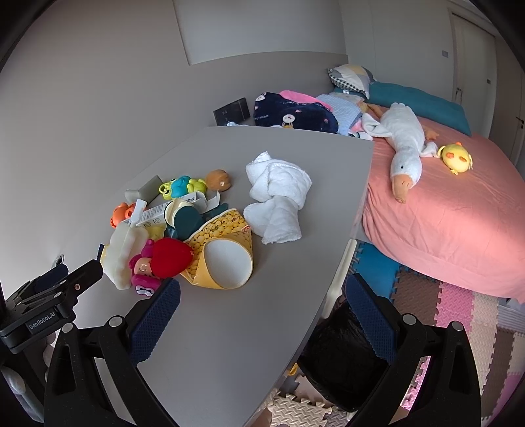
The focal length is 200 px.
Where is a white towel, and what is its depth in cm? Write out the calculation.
Location: (281, 186)
Edge pixels: (252, 197), (305, 199)
Size in the image = sqrt((305 - 252)^2 + (199 - 197)^2) = 53 px
True size ≈ 6.3 cm
Depth = focal length * true size / size in the image = 200 * 6.3 / 53 = 23.8 cm
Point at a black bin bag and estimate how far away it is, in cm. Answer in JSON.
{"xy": [338, 359], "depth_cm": 62.8}
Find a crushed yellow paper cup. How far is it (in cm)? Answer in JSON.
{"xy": [221, 245], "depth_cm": 17.6}
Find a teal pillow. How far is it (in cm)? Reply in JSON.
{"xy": [383, 91], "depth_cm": 125.7}
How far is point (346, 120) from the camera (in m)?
0.780
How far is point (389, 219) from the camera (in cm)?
72.0
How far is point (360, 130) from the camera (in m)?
0.834
